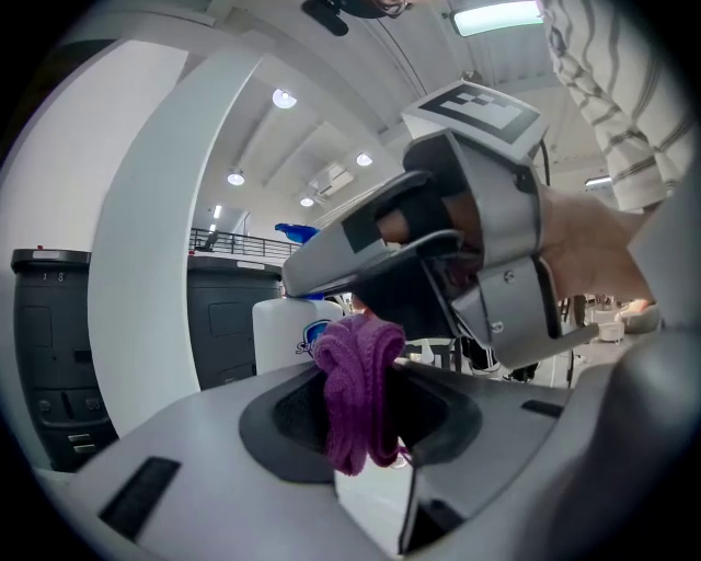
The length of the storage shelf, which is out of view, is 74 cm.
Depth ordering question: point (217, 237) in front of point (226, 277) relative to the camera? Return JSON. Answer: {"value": false}
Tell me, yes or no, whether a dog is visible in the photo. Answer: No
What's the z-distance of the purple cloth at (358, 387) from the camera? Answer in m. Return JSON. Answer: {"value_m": 0.06}
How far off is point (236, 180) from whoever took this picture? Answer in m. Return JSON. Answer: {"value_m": 4.13}
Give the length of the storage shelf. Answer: The storage shelf is 74 cm long.
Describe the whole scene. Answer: A gripper in the foreground holds a folded purple cloth, while a second, hand-held gripper with a black-and-white marker on top reaches in from the right. Behind them are a white container with a blue logo, large dark bins and a pale column. The room has a high white ceiling with several lights on.
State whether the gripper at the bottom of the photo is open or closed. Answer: Closed on an item
